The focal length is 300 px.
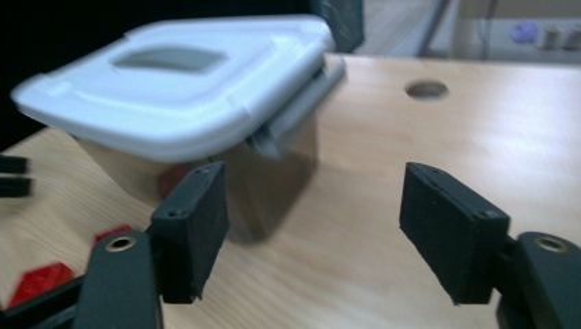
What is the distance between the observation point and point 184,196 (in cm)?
7.8

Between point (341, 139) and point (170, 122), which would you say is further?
point (341, 139)

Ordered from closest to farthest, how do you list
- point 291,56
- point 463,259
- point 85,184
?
1. point 463,259
2. point 291,56
3. point 85,184

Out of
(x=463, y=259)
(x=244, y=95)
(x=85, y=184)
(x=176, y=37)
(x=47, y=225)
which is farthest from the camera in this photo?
(x=85, y=184)

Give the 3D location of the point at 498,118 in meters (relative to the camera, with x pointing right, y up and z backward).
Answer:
(0.216, 0.047, -0.307)

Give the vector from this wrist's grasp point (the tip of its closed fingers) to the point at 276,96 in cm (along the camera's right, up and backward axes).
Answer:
(-1.7, 4.7, -6.7)

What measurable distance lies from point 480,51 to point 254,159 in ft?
6.224

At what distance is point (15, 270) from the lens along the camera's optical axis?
28.2 cm

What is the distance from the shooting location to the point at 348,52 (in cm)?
185.6

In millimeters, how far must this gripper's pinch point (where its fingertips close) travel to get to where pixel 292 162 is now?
141

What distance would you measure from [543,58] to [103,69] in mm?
2020

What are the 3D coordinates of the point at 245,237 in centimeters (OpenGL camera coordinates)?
(-3.7, -6.2, -25.1)

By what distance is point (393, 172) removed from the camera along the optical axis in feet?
0.916

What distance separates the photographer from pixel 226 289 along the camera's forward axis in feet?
0.736

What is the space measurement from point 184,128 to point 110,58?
192 mm

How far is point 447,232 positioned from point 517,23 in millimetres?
2446

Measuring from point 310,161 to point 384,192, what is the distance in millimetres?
73

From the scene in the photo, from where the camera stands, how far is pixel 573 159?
0.818ft

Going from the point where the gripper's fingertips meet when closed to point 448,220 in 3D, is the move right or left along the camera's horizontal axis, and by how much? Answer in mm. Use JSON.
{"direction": "right", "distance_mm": 32}

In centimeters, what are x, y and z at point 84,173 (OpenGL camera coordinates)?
(-26.7, -1.2, -38.5)

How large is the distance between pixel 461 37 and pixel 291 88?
64.54 inches

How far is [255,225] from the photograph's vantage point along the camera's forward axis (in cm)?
23.8

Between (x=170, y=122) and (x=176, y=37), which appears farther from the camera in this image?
(x=176, y=37)

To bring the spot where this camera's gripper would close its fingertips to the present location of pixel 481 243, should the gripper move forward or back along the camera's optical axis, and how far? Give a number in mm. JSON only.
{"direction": "back", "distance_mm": 45}

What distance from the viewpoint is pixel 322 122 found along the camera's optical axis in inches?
14.26

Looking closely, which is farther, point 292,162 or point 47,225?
point 47,225

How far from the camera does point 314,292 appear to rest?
20.9cm
